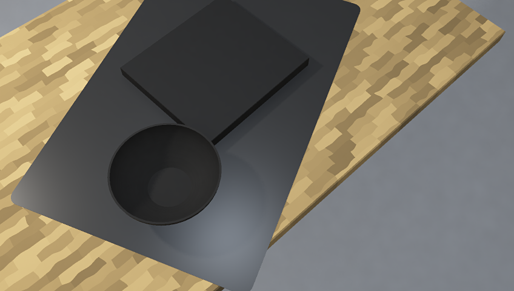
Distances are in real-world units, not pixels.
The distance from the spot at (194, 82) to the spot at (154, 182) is 18.2 cm.
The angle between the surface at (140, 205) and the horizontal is 40 degrees.
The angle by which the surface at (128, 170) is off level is 46 degrees.
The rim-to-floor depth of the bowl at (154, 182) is 5.3 cm.
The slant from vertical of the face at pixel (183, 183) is 90 degrees.
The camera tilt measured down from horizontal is 60 degrees.
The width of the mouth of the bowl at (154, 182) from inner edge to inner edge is 15.4 cm.
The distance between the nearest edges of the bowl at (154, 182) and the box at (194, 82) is 1.7 cm.
